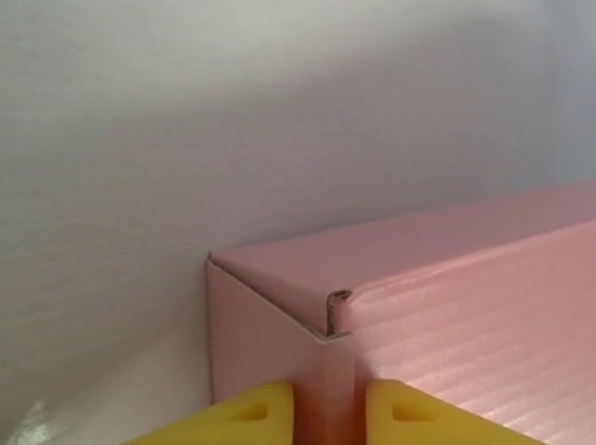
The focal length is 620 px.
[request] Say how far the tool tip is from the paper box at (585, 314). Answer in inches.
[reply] Close to 2.3 inches.
